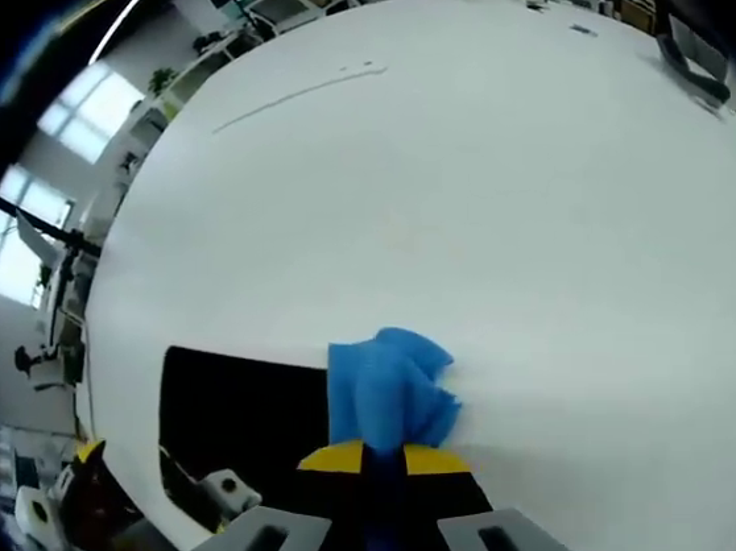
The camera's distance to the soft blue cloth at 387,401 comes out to 10 centimetres.
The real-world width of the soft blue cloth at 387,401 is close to 5 centimetres.
